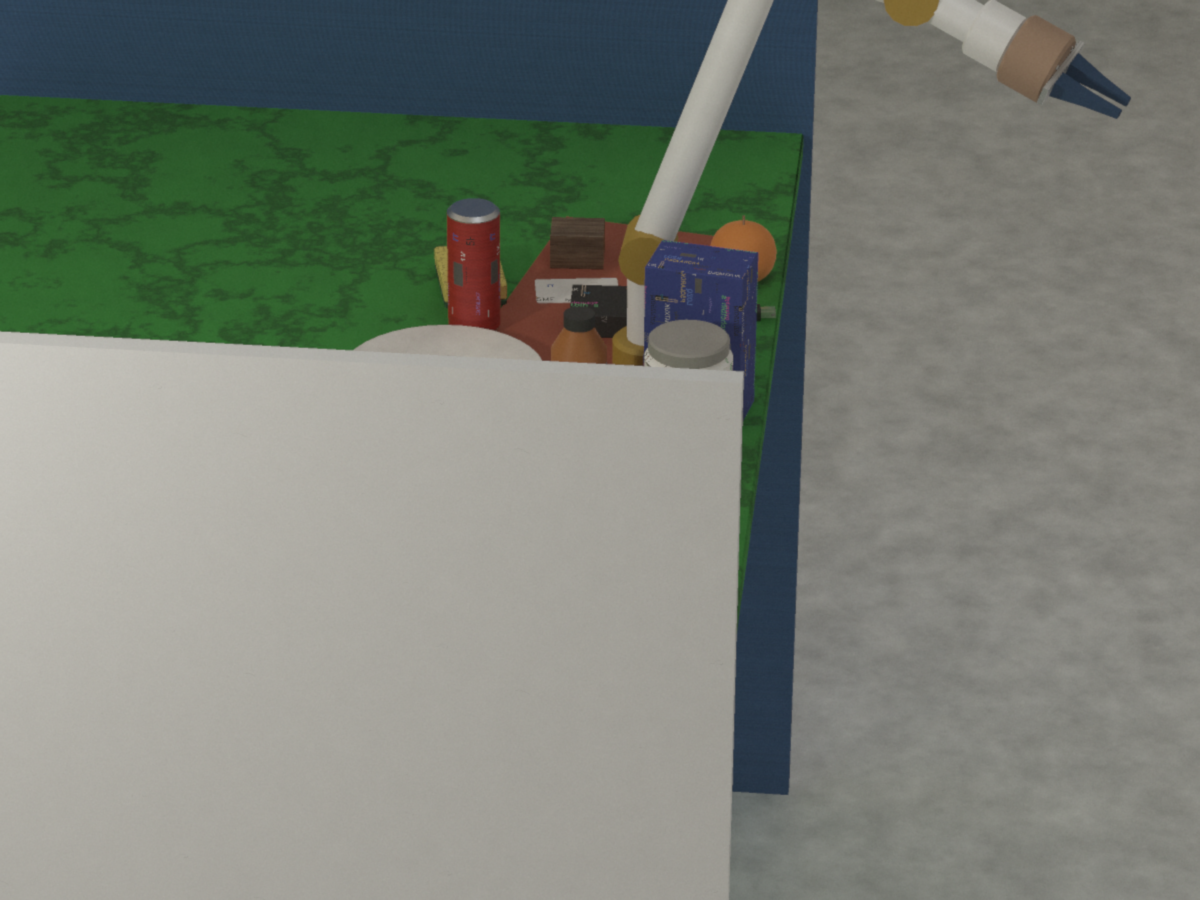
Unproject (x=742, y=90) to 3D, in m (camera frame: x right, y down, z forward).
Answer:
(0.161, -0.405, 4.276)

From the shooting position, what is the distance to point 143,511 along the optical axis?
316.9 centimetres

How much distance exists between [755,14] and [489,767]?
31.08 inches

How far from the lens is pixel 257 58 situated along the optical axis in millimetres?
4319

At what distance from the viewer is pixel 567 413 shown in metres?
3.082

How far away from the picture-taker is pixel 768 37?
167.02 inches

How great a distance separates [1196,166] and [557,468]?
3471 mm

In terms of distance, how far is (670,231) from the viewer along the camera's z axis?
145.46 inches

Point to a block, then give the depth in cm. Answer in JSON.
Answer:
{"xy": [577, 243], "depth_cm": 396.8}

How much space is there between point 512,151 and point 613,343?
54.3 centimetres

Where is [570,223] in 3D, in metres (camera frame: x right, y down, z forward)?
(-0.031, -0.238, 3.990)

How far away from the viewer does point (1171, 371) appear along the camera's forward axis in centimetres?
573.1

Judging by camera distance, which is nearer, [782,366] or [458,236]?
[458,236]

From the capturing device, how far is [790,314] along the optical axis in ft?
14.453

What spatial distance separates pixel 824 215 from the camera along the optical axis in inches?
244.29

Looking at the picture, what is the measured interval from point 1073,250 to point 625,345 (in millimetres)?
2464

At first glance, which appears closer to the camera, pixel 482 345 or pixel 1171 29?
pixel 482 345

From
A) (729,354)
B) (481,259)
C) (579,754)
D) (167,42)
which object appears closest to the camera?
(579,754)
